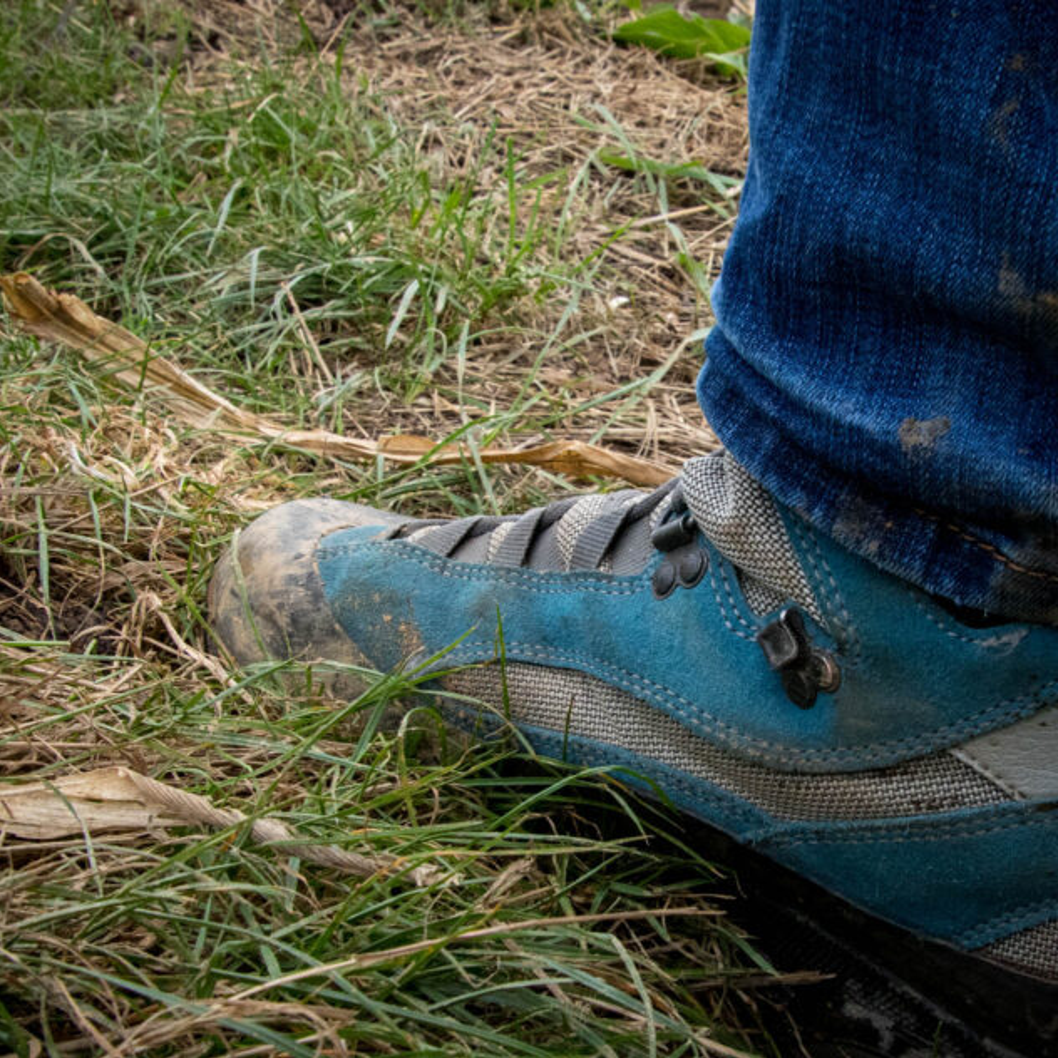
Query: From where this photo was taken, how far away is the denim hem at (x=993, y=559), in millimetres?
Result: 326
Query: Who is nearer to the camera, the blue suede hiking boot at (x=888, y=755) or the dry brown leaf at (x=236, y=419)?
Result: blue suede hiking boot
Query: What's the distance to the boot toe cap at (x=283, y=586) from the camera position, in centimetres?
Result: 46.7
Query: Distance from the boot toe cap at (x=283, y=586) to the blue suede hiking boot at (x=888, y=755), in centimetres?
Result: 20.8
